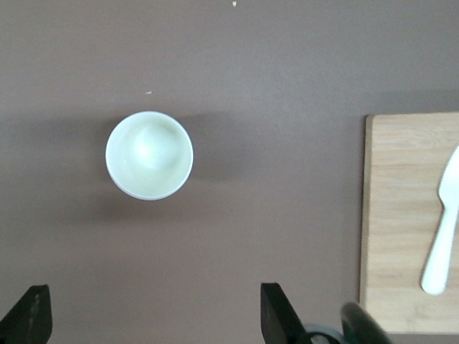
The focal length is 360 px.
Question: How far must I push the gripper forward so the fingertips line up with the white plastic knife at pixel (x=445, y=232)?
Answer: 8 in

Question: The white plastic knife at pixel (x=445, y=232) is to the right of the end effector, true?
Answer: Yes

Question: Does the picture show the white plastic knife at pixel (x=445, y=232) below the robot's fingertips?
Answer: No

